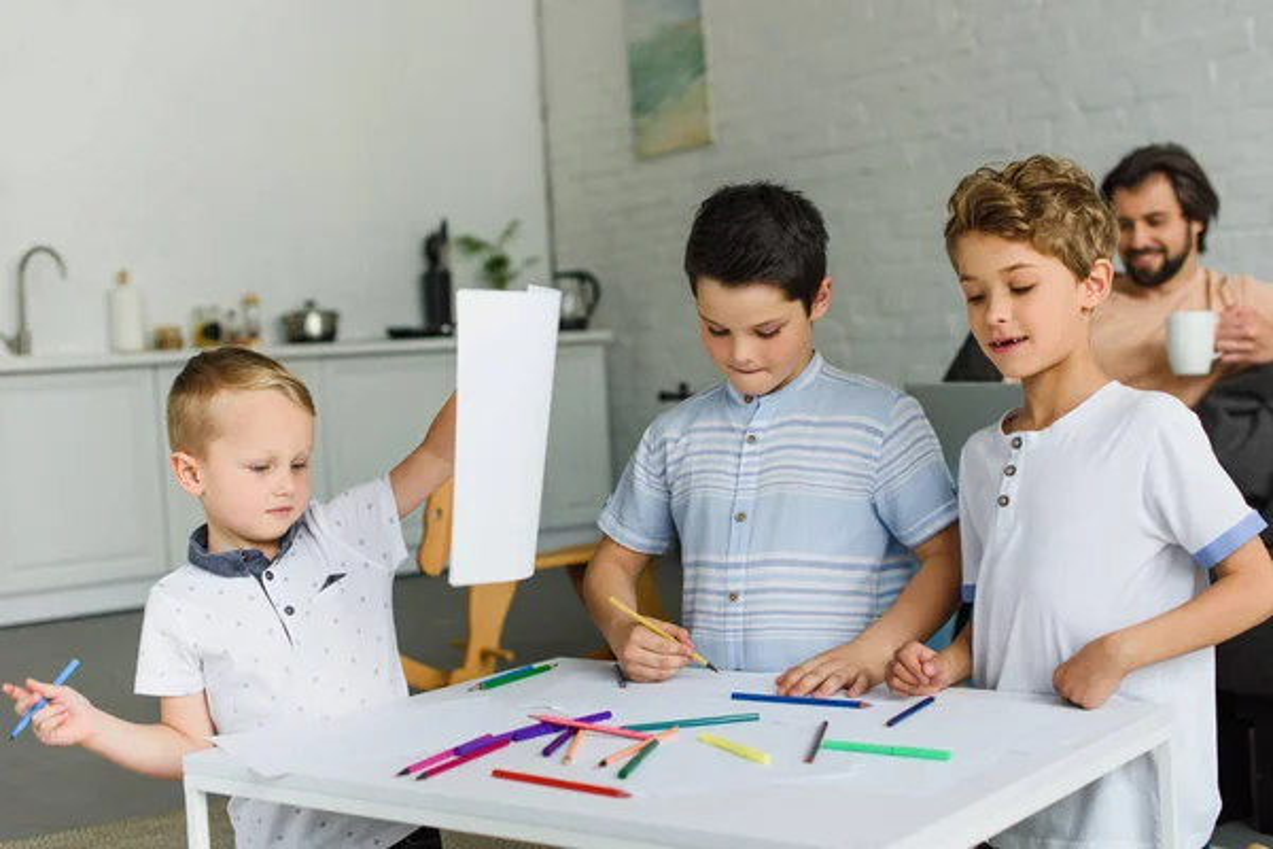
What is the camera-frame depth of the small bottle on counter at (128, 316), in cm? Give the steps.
Edges: (123, 269), (127, 353)
Real span across the line of sight ≈ 31.5 cm
Span in pixels = √((127 − 123)² + (353 − 269)²) = 84 px
Focal length ≈ 1540 px
Depth = focal length × real span / span in pixels = 1540 × 31.5 / 84 = 577.5 cm
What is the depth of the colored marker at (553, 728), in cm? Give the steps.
Edges: (508, 736), (611, 713)
Real span across the line of sight ≈ 9.1 cm
Span in pixels = √((611 − 508)² + (736 − 713)²) = 106 px
Depth = focal length × real span / span in pixels = 1540 × 9.1 / 106 = 132.2 cm
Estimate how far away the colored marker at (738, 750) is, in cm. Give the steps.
Edges: (698, 736), (770, 762)
Real span across the line of sight ≈ 6.1 cm
Span in pixels = √((770 − 698)² + (762 − 736)²) = 77 px
Depth = focal length × real span / span in pixels = 1540 × 6.1 / 77 = 122.0 cm
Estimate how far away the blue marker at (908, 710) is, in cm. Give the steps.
Edges: (885, 726), (935, 696)
Real span across the line of sight ≈ 5.1 cm
Span in pixels = √((935 − 885)² + (726 − 696)²) = 58 px
Depth = focal length × real span / span in pixels = 1540 × 5.1 / 58 = 135.4 cm
